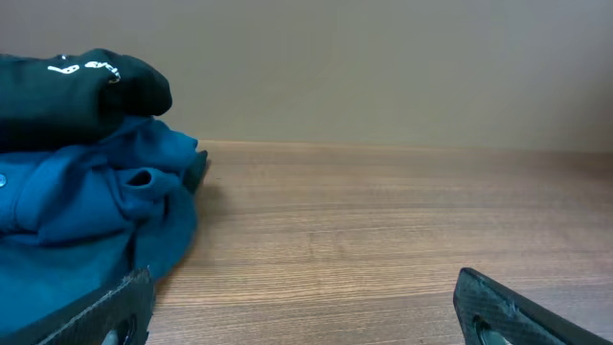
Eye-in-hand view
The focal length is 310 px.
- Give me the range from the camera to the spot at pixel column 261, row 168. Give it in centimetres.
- 53 centimetres
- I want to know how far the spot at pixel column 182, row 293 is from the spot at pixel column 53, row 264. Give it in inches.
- 4 inches
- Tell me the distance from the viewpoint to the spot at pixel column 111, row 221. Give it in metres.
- 0.26 metres
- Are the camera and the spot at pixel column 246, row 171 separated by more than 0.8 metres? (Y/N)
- N
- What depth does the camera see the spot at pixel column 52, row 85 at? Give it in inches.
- 9 inches
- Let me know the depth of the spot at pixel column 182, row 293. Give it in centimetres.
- 29 centimetres
